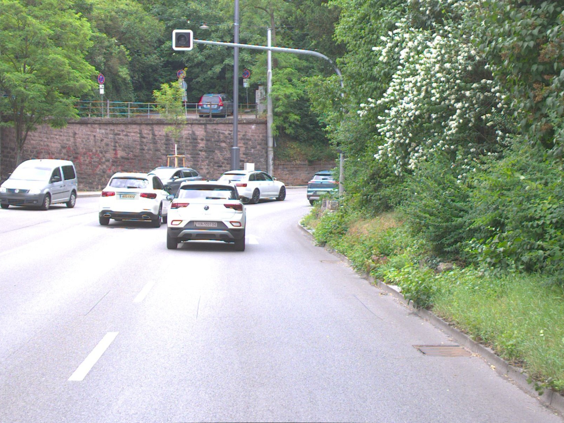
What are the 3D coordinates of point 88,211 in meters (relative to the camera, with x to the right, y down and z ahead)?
(-6.96, 0.01, 43.40)

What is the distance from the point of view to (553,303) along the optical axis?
12.1 m

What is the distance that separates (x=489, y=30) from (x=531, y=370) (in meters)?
7.30

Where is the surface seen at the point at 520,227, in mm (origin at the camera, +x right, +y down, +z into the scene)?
(2710, 183, 13774)

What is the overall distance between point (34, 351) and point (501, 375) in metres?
4.26

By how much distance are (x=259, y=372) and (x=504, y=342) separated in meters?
2.20

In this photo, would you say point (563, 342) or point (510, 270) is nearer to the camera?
point (563, 342)

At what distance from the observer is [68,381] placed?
31.5 feet

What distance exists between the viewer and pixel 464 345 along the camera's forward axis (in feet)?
39.3

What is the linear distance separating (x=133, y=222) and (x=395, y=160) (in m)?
13.7

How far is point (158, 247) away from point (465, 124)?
10209 millimetres

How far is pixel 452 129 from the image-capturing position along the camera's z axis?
20941 mm

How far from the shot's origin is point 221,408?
8.50 meters

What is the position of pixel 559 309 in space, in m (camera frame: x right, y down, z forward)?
(2.57, 0.90, 11.24)

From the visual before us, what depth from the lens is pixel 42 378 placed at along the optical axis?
973cm

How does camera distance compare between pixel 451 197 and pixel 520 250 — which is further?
pixel 451 197

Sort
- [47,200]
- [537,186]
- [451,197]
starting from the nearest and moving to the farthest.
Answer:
[537,186]
[451,197]
[47,200]

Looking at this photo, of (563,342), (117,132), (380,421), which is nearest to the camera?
(380,421)

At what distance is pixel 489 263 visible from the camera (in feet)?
55.9

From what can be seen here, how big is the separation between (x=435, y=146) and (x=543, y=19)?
19.9 ft

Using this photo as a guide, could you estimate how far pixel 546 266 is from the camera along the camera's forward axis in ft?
45.3

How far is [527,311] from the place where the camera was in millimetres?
11946

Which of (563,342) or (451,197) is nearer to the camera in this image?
(563,342)
